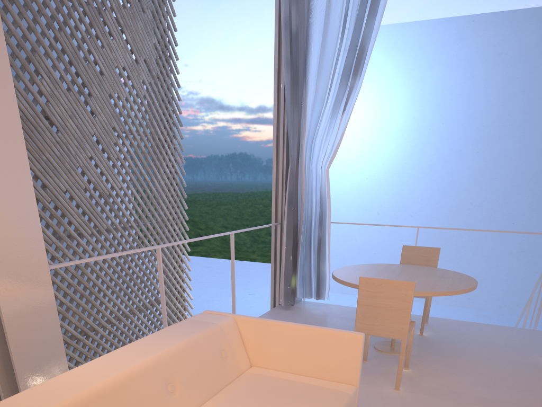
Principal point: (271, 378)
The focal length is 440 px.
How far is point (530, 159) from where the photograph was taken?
690cm

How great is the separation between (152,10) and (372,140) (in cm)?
499

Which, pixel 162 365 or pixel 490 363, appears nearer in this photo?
pixel 162 365

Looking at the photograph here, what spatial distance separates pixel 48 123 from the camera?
2998 mm

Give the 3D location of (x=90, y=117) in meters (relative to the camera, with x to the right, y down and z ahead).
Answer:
(-1.35, -1.95, 3.26)

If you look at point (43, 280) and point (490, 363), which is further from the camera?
point (490, 363)

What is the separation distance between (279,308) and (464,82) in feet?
22.0

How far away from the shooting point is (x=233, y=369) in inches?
48.4

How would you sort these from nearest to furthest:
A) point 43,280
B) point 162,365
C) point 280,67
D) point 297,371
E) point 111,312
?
point 162,365 < point 43,280 < point 297,371 < point 280,67 < point 111,312

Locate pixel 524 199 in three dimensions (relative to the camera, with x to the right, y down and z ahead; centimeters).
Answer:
(416, -293, 713)

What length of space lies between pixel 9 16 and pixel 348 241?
242 inches

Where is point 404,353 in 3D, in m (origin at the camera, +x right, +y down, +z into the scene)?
(0.48, -0.09, 1.58)

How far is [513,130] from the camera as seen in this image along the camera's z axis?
686 cm

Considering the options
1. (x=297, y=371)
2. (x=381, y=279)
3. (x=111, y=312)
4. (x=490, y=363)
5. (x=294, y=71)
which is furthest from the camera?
(x=111, y=312)

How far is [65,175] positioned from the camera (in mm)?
3117

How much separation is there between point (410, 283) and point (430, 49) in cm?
761

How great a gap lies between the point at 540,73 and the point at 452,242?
8.53 ft

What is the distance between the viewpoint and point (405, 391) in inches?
64.4

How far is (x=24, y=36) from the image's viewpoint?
272 cm

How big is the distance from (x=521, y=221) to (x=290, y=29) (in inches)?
265

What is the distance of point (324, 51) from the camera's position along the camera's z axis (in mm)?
2142

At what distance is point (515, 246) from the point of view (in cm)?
743

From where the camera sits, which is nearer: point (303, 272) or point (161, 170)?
point (303, 272)
